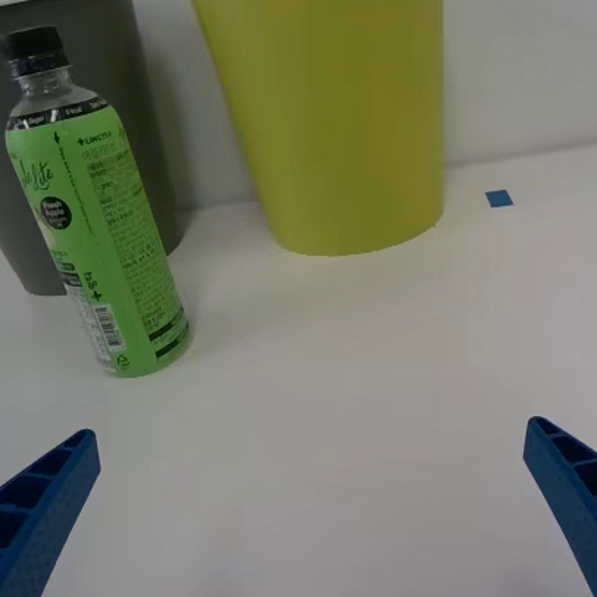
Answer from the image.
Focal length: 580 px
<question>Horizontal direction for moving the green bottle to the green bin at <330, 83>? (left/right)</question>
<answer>right</answer>
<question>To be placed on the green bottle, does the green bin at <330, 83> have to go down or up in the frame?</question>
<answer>down</answer>
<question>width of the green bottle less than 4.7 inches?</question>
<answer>yes</answer>
